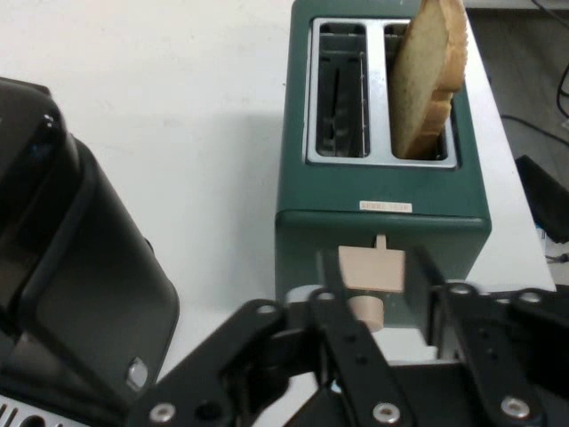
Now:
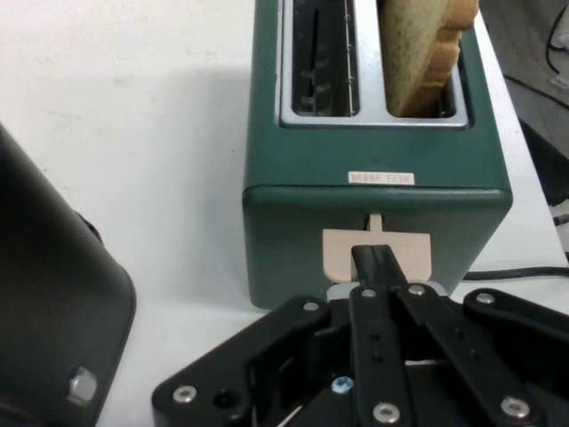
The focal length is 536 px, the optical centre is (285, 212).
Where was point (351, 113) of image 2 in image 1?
[363, 154]
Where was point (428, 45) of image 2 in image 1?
[426, 103]
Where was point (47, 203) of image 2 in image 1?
[123, 220]
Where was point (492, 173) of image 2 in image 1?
[476, 205]
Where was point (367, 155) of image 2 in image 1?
[375, 188]
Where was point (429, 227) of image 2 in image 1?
[425, 247]
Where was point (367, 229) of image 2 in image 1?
[374, 246]
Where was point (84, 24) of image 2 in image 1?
[137, 72]
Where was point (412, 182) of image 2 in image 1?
[410, 210]
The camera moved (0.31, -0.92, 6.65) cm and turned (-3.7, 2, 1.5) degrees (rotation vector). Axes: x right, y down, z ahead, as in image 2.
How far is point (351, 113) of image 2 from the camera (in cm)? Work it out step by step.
Match in image 1: (363, 154)
Lens distortion: small
With the camera's turn undone = (363, 154) rotated by (3.7, -2, -1.5) degrees = (343, 117)
Shift in x = 343 - 351 = -8 px, too small to triangulate
Depth ~ 28.3 cm
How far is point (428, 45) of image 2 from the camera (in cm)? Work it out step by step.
Match in image 1: (426, 103)
Lens distortion: small
With the camera's turn undone = (426, 103) rotated by (3.7, -2, -1.5) degrees = (405, 64)
Shift in x = 405 - 428 = -23 px
Pixels from centre = 405 - 285 = 120 px
Depth = (focal length * move right - pixels from centre * move ahead) / shift = (536 * 0.31 - 120 * 6.65) / (-23) = (166.16 - 798) / (-23) = -631.84 / (-23) = 27.5 cm
